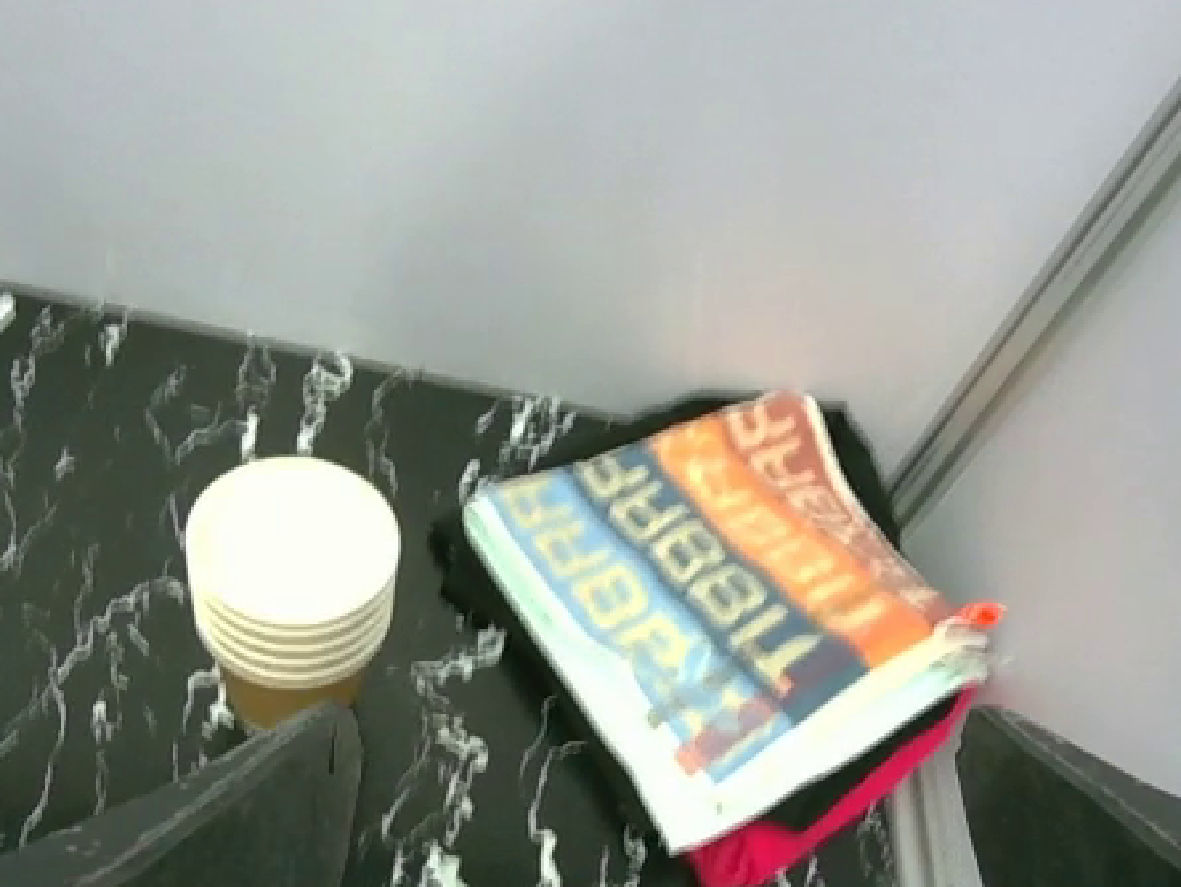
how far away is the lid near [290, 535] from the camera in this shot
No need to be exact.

Around 18 in.

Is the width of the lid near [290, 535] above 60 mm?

Yep.

